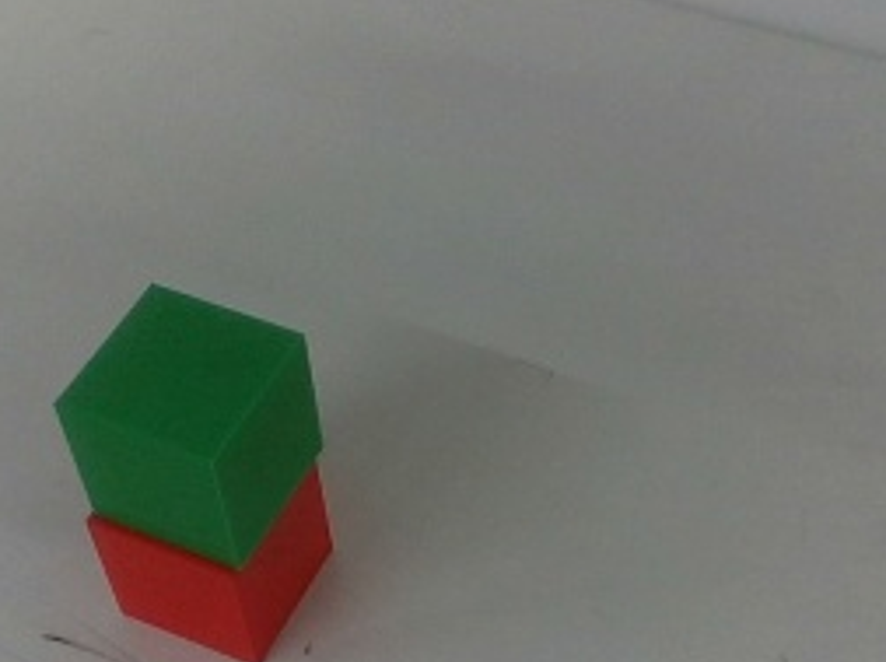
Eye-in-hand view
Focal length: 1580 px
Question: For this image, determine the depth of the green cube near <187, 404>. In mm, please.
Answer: The camera is 412 millimetres from the green cube near <187, 404>.

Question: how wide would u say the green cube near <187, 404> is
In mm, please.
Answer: 71 millimetres wide.

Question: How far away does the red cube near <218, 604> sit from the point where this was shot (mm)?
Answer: The depth is 463 millimetres.

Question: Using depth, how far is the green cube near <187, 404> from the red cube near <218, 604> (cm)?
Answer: Just about 7.6 centimetres.

